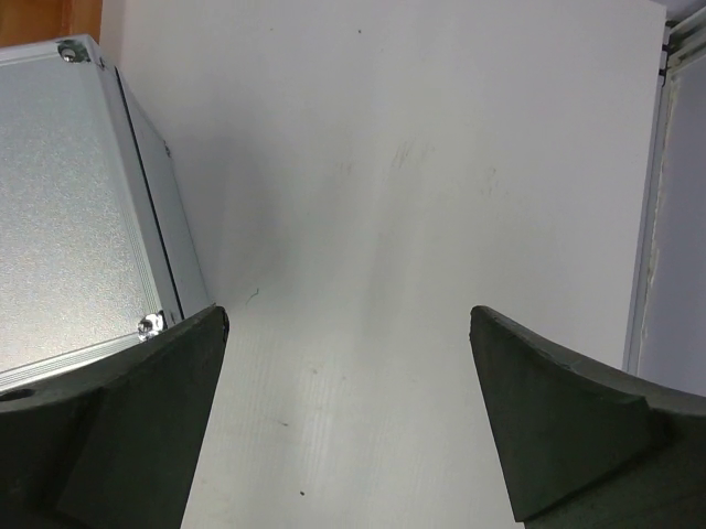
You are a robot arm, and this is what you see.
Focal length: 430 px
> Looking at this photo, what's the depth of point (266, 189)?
Point (266, 189) sits 37.3 centimeters from the camera.
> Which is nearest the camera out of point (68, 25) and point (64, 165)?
Measured from the camera, the closer of point (68, 25) and point (64, 165) is point (64, 165).
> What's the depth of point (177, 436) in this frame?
The camera depth at point (177, 436) is 10.7 centimeters.
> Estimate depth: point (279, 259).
The camera is separated from point (279, 259) by 37.1 centimeters.
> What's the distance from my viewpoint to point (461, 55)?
From the lens, point (461, 55) is about 41.6 centimeters away.
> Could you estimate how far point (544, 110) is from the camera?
The range from the camera to point (544, 110) is 42.9 centimeters.
